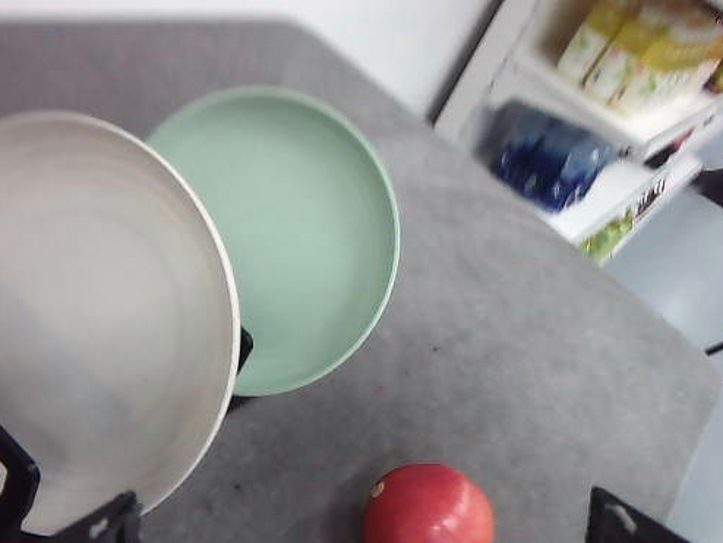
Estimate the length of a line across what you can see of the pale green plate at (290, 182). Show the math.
Physical size ~ 19.1 cm
Edge pixels: (244, 87), (338, 363)
Size in the image = sqrt((338 - 244)**2 + (363 - 87)**2) = 292 px
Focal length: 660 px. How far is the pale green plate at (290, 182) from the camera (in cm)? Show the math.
Distance = focal length * physical size / size in the image = 660 * 19.1 / 292 = 43.2 cm
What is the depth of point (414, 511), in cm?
39.9
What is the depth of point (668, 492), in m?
0.615
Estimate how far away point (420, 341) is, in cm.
60.5
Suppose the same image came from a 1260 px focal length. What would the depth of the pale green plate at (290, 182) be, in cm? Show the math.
Distance = focal length * physical size / size in the image = 1260 * 19.1 / 292 = 82.4 cm
